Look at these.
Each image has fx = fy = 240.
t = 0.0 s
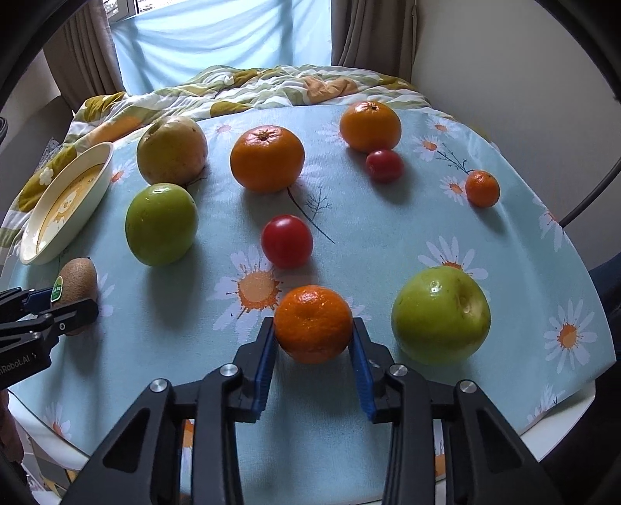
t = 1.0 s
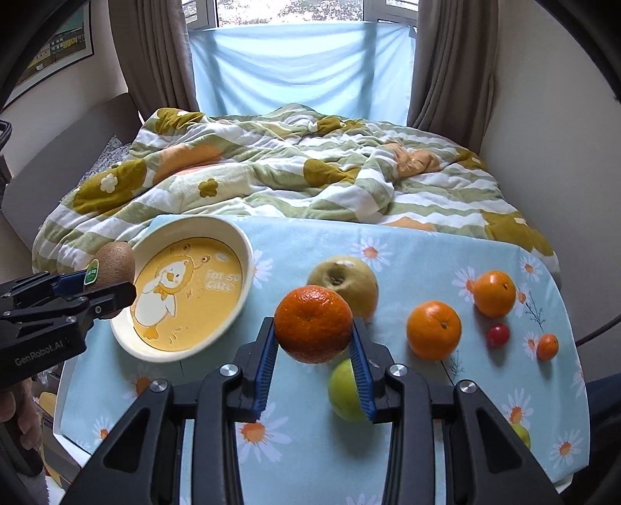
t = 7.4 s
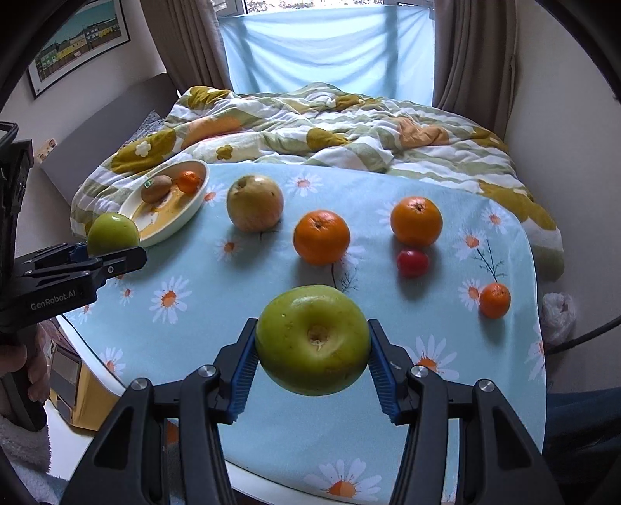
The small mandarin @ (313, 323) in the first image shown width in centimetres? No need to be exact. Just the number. 3
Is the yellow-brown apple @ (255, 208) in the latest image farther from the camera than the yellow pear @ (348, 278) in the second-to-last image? Yep
